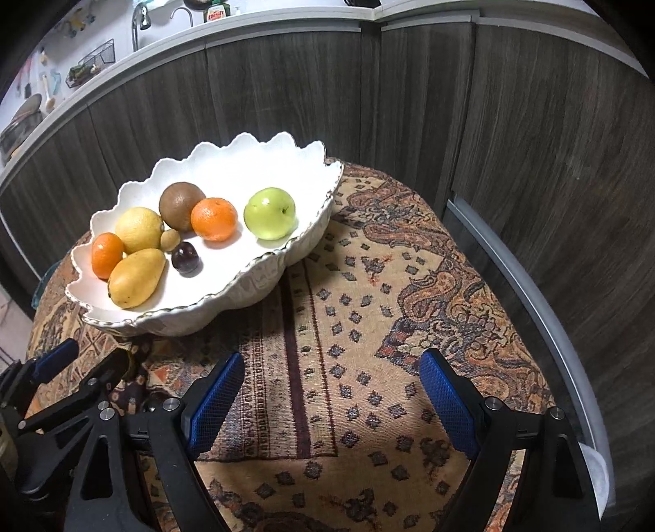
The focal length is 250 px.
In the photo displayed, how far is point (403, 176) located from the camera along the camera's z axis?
1.848 feet

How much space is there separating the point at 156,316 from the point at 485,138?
42.1 centimetres

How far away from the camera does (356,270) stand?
0.698 ft

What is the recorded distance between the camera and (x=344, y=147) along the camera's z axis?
684 millimetres

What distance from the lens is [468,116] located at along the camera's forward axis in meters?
0.29

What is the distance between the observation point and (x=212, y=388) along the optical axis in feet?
0.26

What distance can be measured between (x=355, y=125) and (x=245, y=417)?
0.74m

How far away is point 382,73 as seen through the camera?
490mm

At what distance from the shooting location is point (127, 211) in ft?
0.65

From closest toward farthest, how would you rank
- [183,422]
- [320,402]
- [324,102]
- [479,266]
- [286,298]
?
[183,422] → [320,402] → [286,298] → [479,266] → [324,102]

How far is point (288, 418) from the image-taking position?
0.448 feet

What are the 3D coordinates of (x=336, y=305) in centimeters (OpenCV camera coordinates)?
(0.4, 1.8, 19.0)

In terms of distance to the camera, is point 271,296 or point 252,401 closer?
point 252,401

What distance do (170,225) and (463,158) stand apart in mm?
430

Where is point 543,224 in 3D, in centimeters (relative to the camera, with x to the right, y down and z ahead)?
(25.8, -6.9, 22.0)

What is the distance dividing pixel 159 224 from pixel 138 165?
59.7cm

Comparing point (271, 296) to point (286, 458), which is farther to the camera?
point (271, 296)

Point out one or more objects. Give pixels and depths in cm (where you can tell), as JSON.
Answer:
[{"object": "metal rail", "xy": [531, 303], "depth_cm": 25.8}, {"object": "white scalloped bowl", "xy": [229, 163], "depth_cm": 29.1}, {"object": "sink tap", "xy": [138, 20]}]
